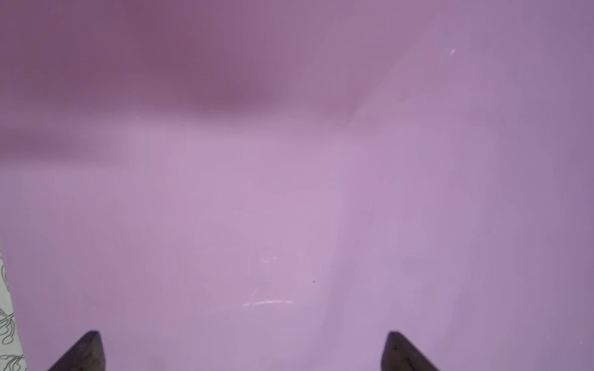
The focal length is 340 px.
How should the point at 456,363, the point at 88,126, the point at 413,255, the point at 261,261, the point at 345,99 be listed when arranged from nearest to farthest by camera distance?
the point at 88,126
the point at 345,99
the point at 261,261
the point at 413,255
the point at 456,363

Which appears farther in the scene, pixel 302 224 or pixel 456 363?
pixel 456 363

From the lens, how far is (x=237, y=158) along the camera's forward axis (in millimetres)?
141

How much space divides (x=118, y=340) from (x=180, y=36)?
13.6 centimetres

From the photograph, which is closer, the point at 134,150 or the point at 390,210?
the point at 134,150

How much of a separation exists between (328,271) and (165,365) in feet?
0.309

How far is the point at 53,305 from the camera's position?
0.144 meters

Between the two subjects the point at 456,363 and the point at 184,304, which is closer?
the point at 184,304

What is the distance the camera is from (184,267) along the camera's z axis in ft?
0.506

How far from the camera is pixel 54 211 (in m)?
0.128

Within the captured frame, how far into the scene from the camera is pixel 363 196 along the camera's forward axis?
0.540 ft

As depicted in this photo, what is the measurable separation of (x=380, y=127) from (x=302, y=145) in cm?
3.5

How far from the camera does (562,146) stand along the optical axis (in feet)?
0.602

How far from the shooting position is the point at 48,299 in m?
0.142

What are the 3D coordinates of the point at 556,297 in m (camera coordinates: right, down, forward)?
(0.146, 0.058, 0.227)

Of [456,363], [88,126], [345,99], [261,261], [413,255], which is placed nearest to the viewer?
[88,126]

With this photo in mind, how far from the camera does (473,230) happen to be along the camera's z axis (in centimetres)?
19.0

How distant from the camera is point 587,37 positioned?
163 mm

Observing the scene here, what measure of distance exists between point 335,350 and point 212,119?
5.46 inches

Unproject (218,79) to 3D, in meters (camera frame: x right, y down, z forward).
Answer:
(-0.031, -0.038, 0.126)

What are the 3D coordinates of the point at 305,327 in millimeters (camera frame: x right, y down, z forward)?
(3, 69, 187)

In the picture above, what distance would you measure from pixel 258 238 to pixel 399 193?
2.70 inches

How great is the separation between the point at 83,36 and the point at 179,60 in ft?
0.112
